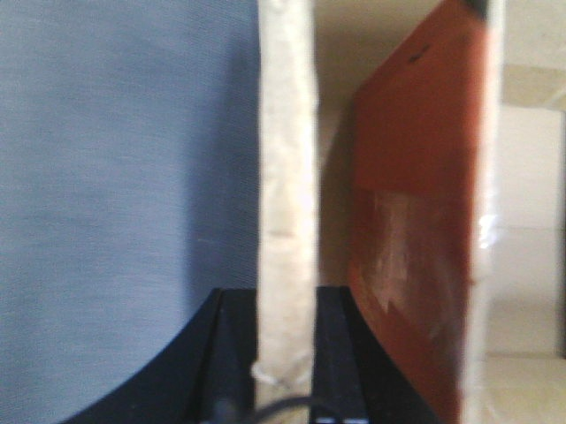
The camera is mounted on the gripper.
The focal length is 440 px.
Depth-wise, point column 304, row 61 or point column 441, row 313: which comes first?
point column 304, row 61
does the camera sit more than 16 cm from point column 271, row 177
no
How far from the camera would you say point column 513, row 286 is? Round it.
26 cm
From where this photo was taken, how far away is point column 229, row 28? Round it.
26 cm
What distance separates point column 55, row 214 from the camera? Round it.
25 cm
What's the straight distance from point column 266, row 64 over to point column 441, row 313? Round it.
9 cm
